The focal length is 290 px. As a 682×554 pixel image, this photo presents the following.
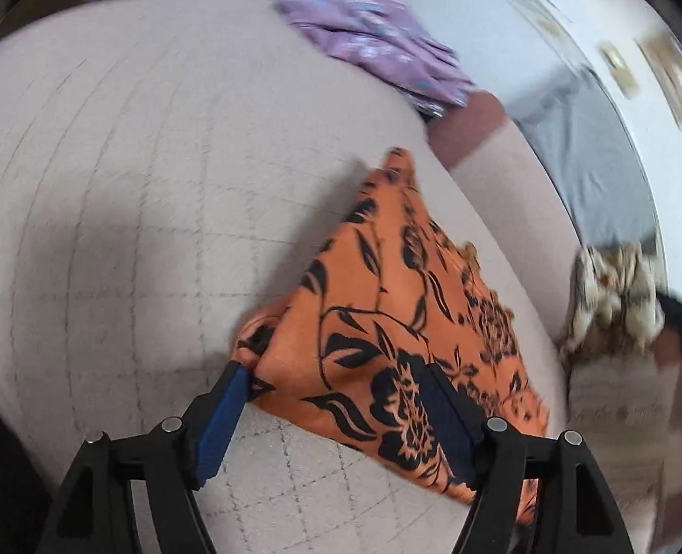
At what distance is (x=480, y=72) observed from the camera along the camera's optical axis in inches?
23.80

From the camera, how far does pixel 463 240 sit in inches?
15.81

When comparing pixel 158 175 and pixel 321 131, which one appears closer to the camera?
pixel 158 175

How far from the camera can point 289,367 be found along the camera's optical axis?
0.12 meters

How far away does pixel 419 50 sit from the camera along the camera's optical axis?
464 millimetres

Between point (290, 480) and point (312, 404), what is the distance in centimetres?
4.9

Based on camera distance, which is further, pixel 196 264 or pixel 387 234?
pixel 387 234

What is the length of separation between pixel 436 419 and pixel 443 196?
16.13 inches

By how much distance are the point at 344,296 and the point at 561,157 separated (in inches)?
31.07

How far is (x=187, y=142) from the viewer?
0.540 feet

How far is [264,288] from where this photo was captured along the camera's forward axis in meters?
0.16

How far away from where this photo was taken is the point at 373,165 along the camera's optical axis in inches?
12.19

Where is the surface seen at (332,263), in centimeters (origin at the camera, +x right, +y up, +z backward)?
(-0.4, 0.7, -14.4)

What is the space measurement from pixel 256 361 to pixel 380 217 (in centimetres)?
11.5

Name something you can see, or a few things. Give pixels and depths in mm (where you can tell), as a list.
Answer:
- purple flowered garment (371, 41)
- pale quilted bed cover (123, 204): 122 mm
- grey mat (589, 157)

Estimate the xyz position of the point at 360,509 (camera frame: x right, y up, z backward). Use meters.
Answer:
(0.014, -0.142, -0.133)

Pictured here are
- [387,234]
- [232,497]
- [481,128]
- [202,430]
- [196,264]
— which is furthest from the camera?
[481,128]

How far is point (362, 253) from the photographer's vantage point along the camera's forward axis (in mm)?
160
